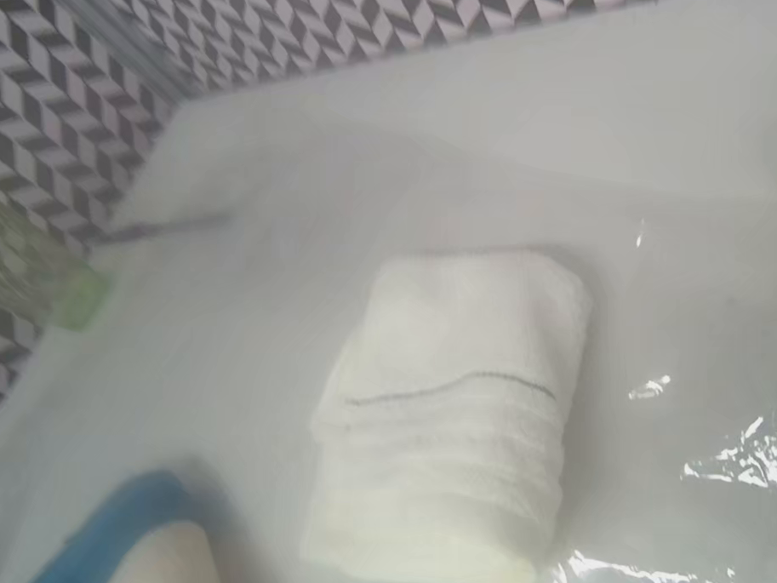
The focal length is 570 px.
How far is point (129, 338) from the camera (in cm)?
49.8
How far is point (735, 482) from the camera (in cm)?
23.3
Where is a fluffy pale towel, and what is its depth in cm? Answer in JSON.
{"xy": [443, 409], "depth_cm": 30.2}
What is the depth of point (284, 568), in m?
0.317
